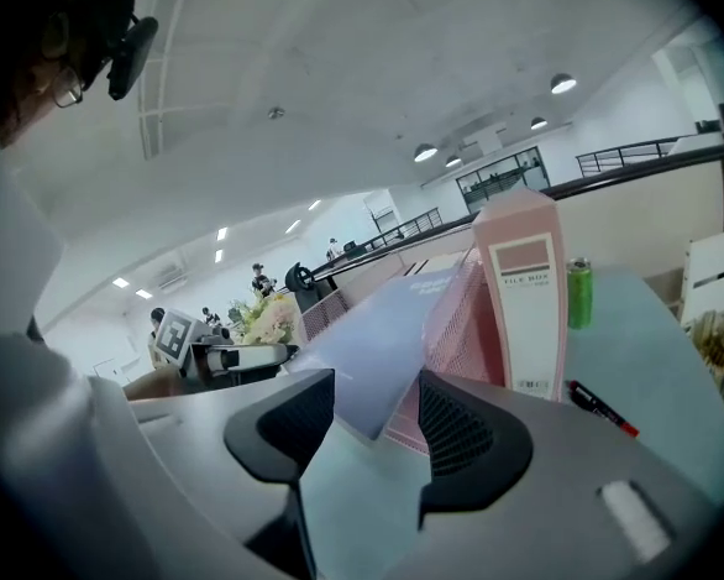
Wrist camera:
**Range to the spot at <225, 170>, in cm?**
204.2 cm.

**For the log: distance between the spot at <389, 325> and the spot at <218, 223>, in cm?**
302.3 cm.

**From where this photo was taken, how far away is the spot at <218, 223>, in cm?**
219.0 cm.

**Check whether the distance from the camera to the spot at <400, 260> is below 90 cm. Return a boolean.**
True

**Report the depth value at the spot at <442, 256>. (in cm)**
37.9 cm.

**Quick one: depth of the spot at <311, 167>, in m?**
2.972 m.

